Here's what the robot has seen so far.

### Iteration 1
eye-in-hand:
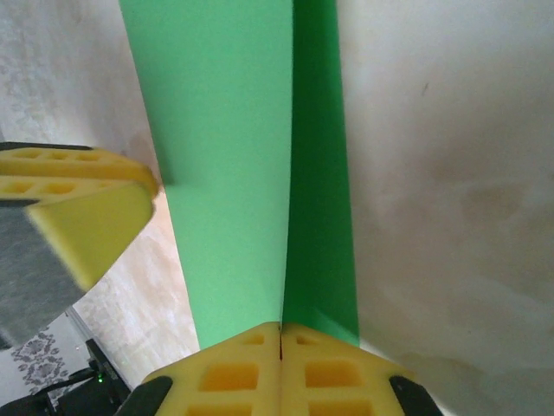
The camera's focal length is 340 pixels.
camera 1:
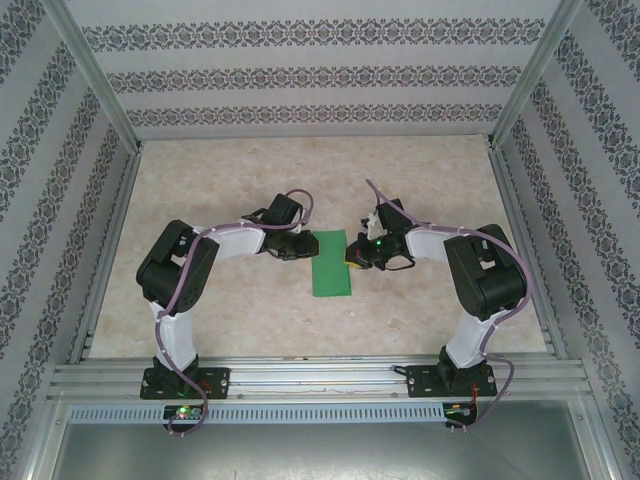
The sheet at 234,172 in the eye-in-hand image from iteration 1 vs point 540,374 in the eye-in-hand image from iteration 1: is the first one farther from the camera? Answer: Yes.

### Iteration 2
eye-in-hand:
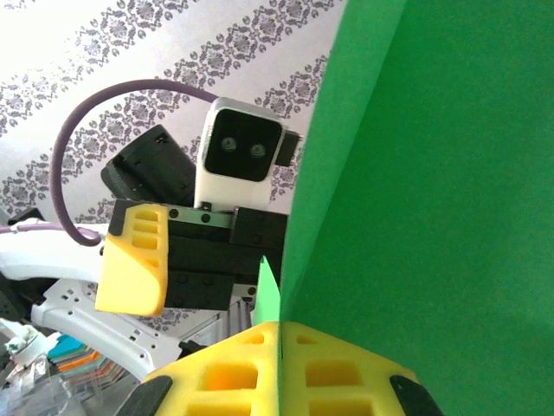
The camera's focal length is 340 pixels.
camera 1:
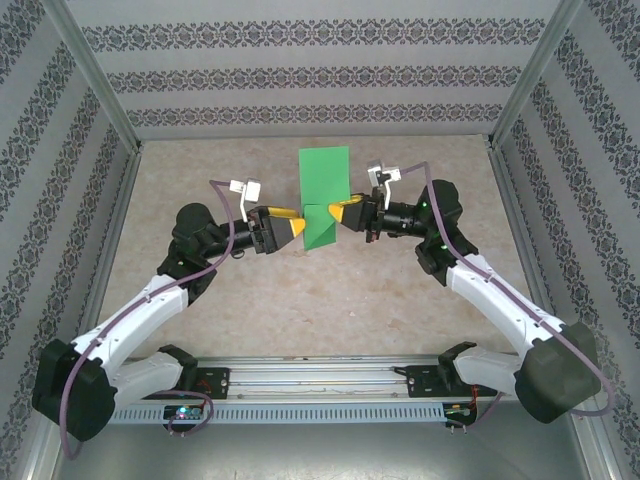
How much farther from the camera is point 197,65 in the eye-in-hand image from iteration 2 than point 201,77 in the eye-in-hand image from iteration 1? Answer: 54.3 cm.
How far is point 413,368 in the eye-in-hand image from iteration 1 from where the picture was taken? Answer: 8.4 cm.
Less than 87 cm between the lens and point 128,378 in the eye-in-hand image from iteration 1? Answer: Yes.
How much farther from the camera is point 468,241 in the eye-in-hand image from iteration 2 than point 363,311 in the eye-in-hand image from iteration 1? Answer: 4.9 cm.
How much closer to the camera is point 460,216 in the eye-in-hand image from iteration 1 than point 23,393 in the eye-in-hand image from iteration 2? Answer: 65.0 cm.
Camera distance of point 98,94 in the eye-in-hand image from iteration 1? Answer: 17.9 cm.
